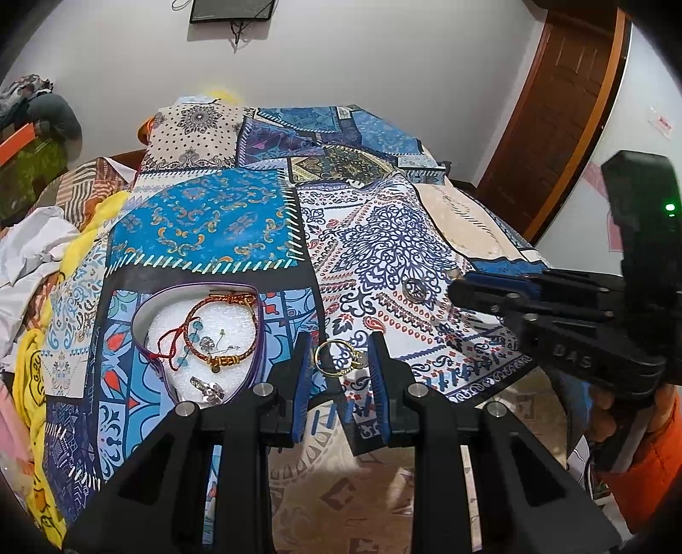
> Say the depth of the surface at (311,116). Measure in cm.
~71 cm
> Can you tell if the surface at (331,447) is more than 20 cm away from the camera? (yes/no)
no
> Could you work out the distance between the surface at (311,116) and the surface at (385,58)? Measure in cm.
~92 cm
> How far is the surface at (270,226) from me, looking through this camera? Measure in cm.
~27 cm
> Work out which of the surface at (229,242) and the surface at (500,214) is closer to the camera.
the surface at (229,242)
> Depth difference? the surface at (385,58) vs. the surface at (434,174). Measure in cm.
~50 cm
> How far does the surface at (500,214) sit from the surface at (434,174)? Measure in cm.
~159 cm
> How far are the surface at (270,226) and the surface at (229,242) from each other? Measure in cm.
~5 cm
